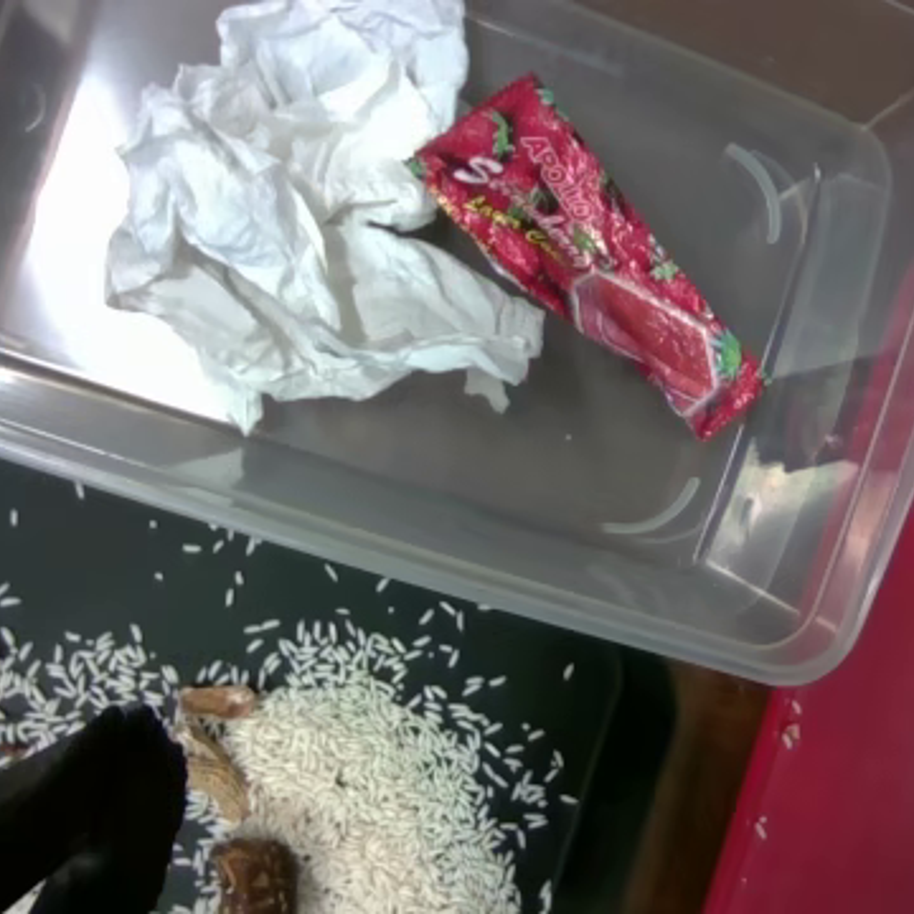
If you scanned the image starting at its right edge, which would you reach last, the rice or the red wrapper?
The rice
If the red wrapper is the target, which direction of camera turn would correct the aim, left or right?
Right
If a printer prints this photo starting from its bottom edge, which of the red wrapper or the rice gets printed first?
The rice
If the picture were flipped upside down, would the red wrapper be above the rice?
No
